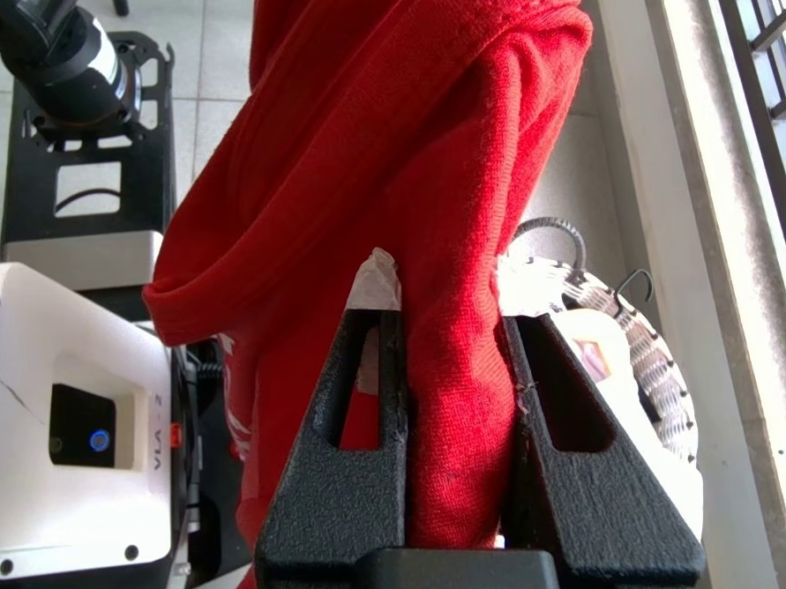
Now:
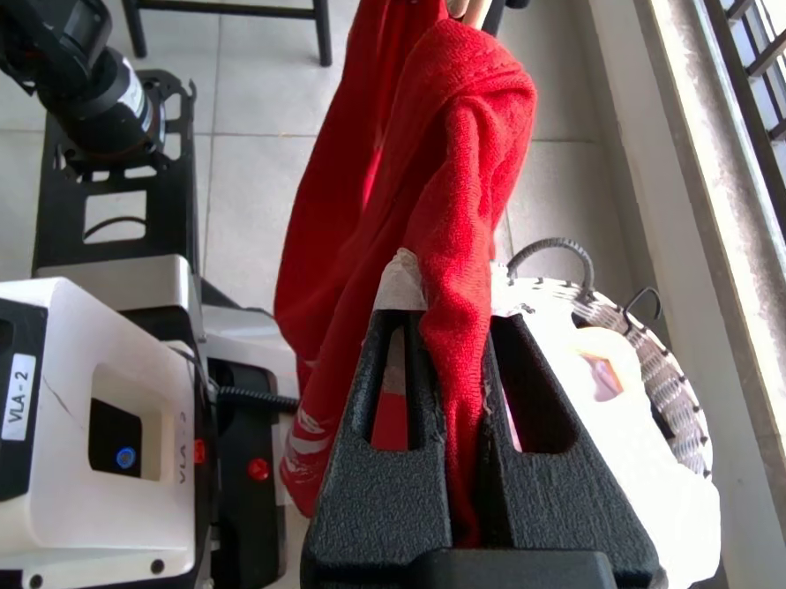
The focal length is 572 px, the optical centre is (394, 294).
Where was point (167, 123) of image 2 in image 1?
[143, 89]
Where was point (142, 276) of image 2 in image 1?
[115, 253]
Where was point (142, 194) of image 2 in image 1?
[117, 165]
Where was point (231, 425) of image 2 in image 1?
[212, 403]
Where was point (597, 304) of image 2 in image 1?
[588, 286]
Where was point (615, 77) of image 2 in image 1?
[615, 47]
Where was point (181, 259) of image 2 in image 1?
[157, 235]
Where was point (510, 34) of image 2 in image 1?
hidden
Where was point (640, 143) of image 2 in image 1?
[637, 118]
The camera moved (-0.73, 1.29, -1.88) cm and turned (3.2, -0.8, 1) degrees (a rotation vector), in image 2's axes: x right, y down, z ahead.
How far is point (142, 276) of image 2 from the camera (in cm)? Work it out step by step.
In image 1: (115, 253)
Lens distortion: small
Corrected for the turn = (115, 253) rotated by (-3.2, 0.8, -1) degrees = (125, 290)
Disparity in x = 125 − 142 = -17 px
Pixels from centre = 125 − 394 = -269 px
Depth = (focal length × move right − pixels from centre × move ahead) / disparity = (572 × (-0.73) − (-269) × (-1.88)) / (-17) = (-417.56 − 505.72) / (-17) = -923.28 / (-17) = 54.3 cm
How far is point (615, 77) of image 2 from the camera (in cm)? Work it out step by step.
In image 1: (615, 47)
Lens distortion: small
Corrected for the turn = (615, 47) rotated by (-3.2, 0.8, -1) degrees = (615, 79)
Disparity in y = 79 − 77 = 2 px, too small to triangulate
Estimated depth ≈ 122.5 cm
